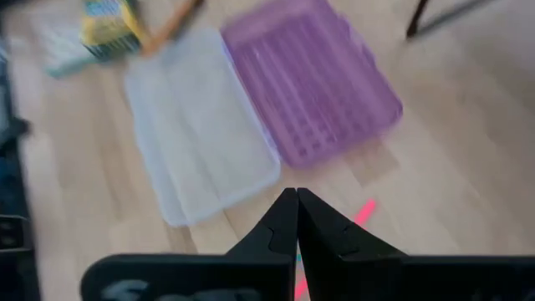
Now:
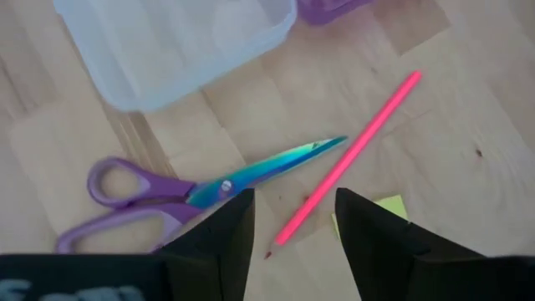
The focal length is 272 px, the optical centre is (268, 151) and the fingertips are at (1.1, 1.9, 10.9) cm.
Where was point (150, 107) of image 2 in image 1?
[192, 222]
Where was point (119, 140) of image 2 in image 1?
[169, 243]
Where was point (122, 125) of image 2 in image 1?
[174, 234]
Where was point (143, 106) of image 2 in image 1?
[189, 223]
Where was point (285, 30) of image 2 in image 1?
[278, 172]
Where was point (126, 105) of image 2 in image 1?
[177, 225]
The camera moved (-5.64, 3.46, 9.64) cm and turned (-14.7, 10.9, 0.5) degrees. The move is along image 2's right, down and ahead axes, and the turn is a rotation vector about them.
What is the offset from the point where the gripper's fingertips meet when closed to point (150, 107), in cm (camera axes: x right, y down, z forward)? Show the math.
In image 1: (192, 222)
Lens distortion: small
Corrected for the turn = (192, 222) rotated by (14.7, -10.9, -0.5) degrees = (136, 154)
Disparity in y = 154 - 107 = 47 px
Pixels from centre = 154 - 151 = 3 px
Depth = (focal length * move down - pixels from centre * move ahead) / disparity = (272 * 3.46 - 3 * 9.64) / 47 = (941.12 - 28.92) / 47 = 912.2 / 47 = 19.4 cm
Right of the camera = (x - centre x) * depth / focal length = (150 - 268) * 19.4 / 272 = -8.4 cm
Down from the camera = (y - centre y) * depth / focal length = (107 - 151) * 19.4 / 272 = -3.1 cm
From the fingertips = (right, down, depth) - fingertips = (-8.4, -3.1, 19.4) - (1.1, 1.9, 10.9) = (-9.5, -5.0, 8.5) cm
Between the fingers? no
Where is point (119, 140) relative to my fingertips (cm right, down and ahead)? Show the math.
In image 1: (169, 243)
Lens distortion: small
Corrected for the turn = (169, 243) rotated by (14.7, -10.9, -0.5) degrees = (113, 176)
Disparity in y = 176 - 140 = 36 px
Pixels from centre = 176 - 151 = 25 px
Depth = (focal length * move down - pixels from centre * move ahead) / disparity = (272 * 3.46 - 25 * 9.64) / 36 = (941.12 - 241) / 36 = 700.12 / 36 = 19.4 cm
Right of the camera ≈ -10.8 cm
Down from the camera ≈ -0.8 cm
From the fingertips = (right, down, depth) - fingertips = (-10.8, -0.8, 19.4) - (1.1, 1.9, 10.9) = (-11.9, -2.7, 8.5) cm
Between the fingers? no
